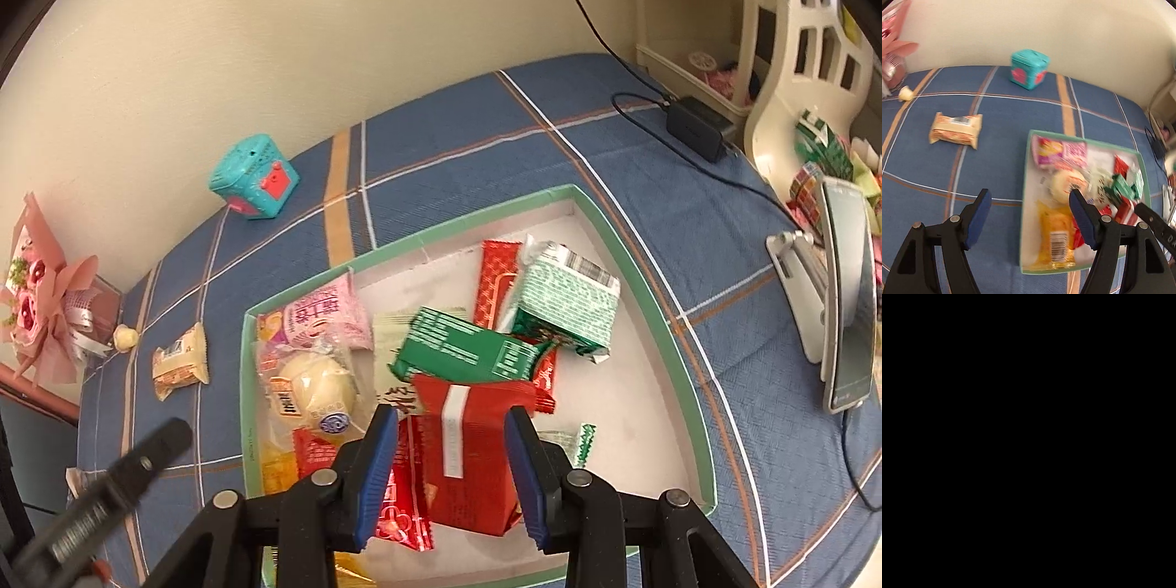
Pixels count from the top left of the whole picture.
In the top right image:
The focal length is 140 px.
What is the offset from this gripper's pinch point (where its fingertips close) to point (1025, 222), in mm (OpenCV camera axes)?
(-6, 71, 61)

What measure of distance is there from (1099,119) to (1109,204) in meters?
0.222

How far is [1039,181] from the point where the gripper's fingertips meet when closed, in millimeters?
93

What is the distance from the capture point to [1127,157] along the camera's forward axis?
0.288 metres

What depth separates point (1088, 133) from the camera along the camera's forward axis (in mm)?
296

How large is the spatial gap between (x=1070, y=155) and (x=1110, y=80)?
0.413 meters

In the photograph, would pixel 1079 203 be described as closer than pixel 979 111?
Yes

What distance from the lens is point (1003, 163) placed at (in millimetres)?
231

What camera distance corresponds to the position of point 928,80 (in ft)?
1.029

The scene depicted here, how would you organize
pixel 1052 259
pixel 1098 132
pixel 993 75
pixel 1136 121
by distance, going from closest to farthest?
pixel 1052 259 → pixel 1098 132 → pixel 993 75 → pixel 1136 121

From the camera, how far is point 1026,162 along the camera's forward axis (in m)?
0.207

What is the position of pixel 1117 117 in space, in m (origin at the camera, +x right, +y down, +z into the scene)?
(0.275, -0.097, 0.362)

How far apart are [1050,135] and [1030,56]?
0.199 m

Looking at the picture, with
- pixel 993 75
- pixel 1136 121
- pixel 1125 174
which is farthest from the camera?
pixel 1136 121

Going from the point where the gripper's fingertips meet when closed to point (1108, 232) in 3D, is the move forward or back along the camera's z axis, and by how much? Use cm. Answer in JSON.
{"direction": "back", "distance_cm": 7.2}

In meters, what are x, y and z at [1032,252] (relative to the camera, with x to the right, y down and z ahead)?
(0.005, 0.159, 0.165)

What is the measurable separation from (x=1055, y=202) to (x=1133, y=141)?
1.064 feet

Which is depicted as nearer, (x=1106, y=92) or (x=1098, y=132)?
(x=1098, y=132)

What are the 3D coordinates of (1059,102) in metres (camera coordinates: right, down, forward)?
(0.075, -0.109, 0.326)

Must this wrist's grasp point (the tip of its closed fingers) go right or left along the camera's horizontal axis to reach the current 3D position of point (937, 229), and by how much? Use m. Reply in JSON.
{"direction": "left", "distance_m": 0.056}

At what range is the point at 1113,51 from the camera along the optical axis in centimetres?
32.3

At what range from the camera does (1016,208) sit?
0.200 meters

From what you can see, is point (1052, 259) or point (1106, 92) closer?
point (1052, 259)

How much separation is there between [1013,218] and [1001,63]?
45.0 cm

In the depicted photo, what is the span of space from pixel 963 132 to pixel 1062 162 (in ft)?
0.558

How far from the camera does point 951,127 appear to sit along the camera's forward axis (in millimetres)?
209

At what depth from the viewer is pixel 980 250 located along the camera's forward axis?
0.157m
